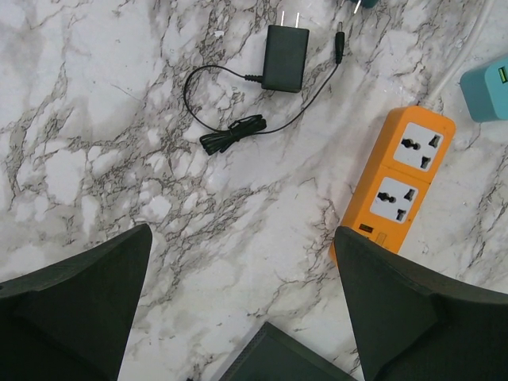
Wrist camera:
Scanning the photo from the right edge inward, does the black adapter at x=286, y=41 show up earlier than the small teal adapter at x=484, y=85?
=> no
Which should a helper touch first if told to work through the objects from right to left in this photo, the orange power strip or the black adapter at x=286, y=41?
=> the orange power strip
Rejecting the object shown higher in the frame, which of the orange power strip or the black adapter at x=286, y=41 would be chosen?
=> the orange power strip
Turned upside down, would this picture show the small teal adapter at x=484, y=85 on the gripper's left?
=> yes
